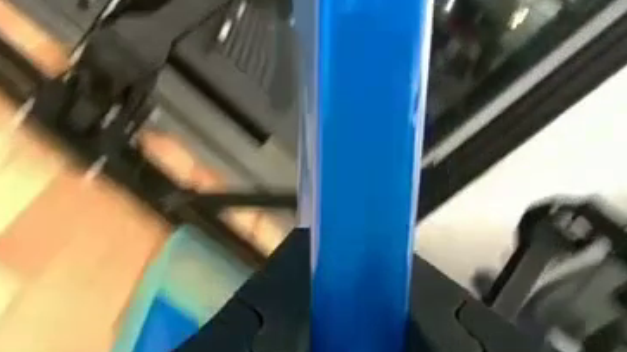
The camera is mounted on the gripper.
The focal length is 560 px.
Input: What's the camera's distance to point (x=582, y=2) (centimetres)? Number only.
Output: 365.9
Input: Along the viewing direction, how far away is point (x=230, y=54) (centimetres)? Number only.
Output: 108.8
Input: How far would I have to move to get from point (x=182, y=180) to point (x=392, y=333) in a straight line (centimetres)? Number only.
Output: 74.0
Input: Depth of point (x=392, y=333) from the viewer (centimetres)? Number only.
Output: 7.1
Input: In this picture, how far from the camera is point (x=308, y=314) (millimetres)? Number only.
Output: 71
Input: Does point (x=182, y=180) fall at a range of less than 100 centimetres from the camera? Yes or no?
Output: yes
